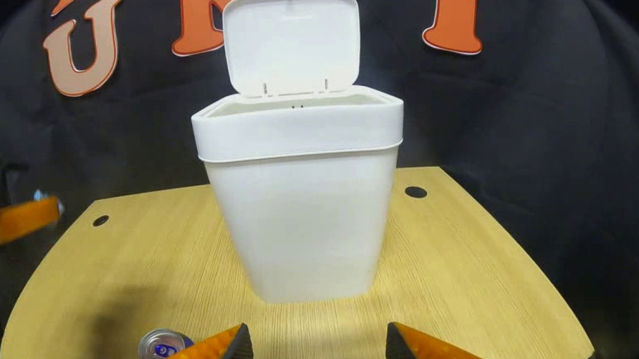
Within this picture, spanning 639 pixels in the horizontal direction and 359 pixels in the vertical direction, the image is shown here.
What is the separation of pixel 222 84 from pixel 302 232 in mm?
403

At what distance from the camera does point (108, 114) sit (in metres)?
0.46

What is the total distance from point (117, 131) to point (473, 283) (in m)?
0.81

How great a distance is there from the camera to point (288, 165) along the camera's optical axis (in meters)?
0.22

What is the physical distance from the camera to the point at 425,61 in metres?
0.49

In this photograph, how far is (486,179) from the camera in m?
0.65

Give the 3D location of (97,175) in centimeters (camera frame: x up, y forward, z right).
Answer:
(4.2, 52.8, -59.4)

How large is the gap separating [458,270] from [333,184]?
0.28m

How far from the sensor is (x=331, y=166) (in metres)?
0.22

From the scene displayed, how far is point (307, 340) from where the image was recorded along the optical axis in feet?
0.84

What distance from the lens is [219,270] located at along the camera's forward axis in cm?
36.8

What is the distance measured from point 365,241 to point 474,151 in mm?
552

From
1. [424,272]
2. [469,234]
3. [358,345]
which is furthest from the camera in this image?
[469,234]

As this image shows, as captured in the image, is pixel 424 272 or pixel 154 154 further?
pixel 154 154

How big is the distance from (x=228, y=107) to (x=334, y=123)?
17.5 cm

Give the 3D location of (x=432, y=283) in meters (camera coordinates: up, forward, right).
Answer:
(-0.165, 0.333, 0.167)

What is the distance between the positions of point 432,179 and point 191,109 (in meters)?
0.60

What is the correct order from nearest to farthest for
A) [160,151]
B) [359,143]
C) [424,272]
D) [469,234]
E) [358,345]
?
[359,143] → [358,345] → [424,272] → [469,234] → [160,151]

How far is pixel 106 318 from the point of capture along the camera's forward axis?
0.824 feet

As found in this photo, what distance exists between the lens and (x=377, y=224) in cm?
27.2

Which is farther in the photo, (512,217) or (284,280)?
(512,217)

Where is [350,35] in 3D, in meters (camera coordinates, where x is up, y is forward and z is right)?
(0.238, 0.329, 0.045)

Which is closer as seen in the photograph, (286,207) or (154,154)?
(286,207)
